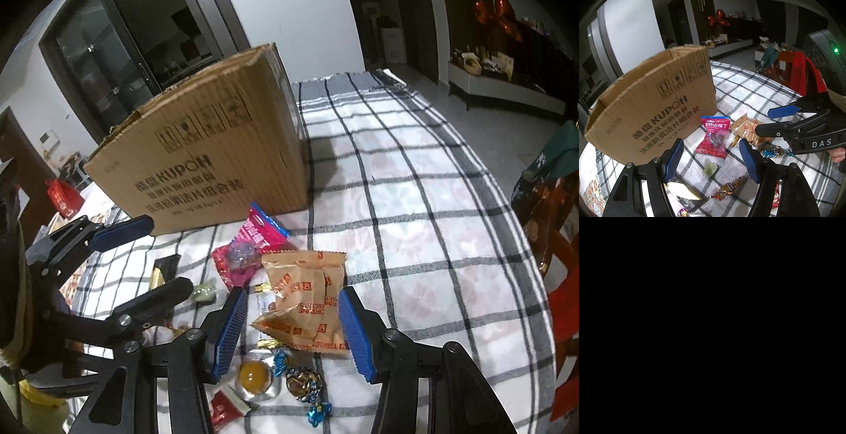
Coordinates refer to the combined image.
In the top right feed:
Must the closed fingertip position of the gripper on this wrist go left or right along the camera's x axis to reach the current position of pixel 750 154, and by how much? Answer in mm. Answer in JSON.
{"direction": "right", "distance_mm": 36}

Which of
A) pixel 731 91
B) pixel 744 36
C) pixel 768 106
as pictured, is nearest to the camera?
pixel 768 106

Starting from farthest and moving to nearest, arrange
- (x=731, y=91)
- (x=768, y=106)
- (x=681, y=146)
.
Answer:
(x=731, y=91) → (x=768, y=106) → (x=681, y=146)

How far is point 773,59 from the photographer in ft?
1.295

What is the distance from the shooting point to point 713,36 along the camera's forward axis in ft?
6.638

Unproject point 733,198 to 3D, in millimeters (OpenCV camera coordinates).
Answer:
(37, 140, 123)

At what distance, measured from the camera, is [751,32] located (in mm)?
2511

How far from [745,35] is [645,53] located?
10.088ft

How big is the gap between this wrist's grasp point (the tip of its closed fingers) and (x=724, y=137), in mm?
68

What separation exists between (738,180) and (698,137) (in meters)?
0.117

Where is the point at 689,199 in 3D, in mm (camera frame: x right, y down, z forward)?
(-36, 140, 122)

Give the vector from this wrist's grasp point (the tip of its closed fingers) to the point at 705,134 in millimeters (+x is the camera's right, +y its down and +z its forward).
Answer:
(-12, 10, 82)

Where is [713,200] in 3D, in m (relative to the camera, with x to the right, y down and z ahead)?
(0.004, 0.145, 0.124)

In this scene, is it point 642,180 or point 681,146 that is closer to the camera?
point 681,146

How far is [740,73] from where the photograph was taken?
35.6 centimetres

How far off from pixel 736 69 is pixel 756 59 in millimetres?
1753

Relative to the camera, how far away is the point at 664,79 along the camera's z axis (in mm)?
114

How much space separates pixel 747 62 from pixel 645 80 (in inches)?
95.23

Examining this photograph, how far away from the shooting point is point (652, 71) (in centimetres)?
9.9

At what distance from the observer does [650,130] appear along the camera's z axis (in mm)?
134

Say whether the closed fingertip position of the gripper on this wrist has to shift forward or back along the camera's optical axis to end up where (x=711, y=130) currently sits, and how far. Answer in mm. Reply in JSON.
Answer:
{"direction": "forward", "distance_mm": 54}

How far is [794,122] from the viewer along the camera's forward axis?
19.2 centimetres

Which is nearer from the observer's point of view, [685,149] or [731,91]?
[685,149]

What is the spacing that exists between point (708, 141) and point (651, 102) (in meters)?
0.116

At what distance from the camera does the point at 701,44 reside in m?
2.020

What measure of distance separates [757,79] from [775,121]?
0.596ft

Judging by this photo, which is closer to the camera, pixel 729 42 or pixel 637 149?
pixel 637 149
